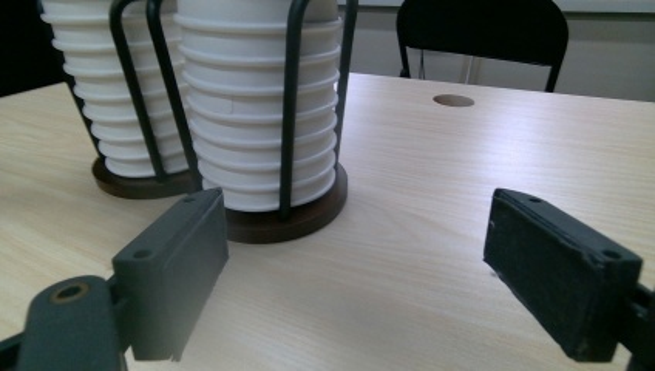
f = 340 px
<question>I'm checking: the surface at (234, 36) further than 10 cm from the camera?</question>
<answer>yes</answer>
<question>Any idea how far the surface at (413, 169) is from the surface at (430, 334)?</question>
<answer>Roughly 14.7 cm in a straight line.</answer>
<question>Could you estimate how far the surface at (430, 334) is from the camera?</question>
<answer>Around 14.3 cm.</answer>
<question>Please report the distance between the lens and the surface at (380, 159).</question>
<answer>It's about 28.1 cm away.</answer>
